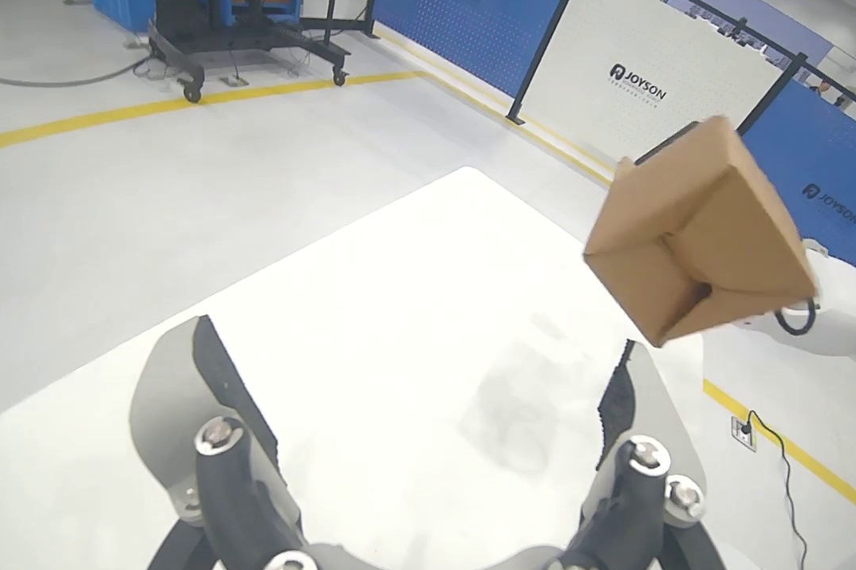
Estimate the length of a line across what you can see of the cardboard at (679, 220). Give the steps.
Real size ≈ 10.3 cm
Edge pixels: (649, 158), (728, 322)
Apparent size = √((728 − 649)² + (322 − 158)²) = 182 px
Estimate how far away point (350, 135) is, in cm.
201.1
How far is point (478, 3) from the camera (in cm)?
276.1
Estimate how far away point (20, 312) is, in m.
0.897
